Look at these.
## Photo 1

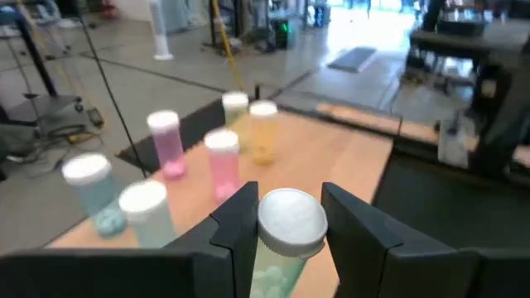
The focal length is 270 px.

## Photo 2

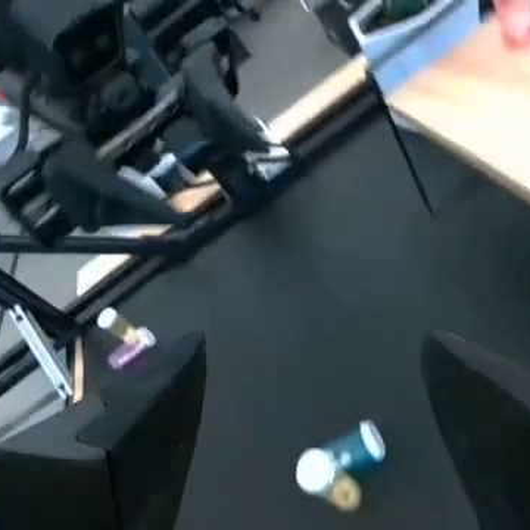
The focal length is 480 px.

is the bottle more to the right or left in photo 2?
Right
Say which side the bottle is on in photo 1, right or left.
Left
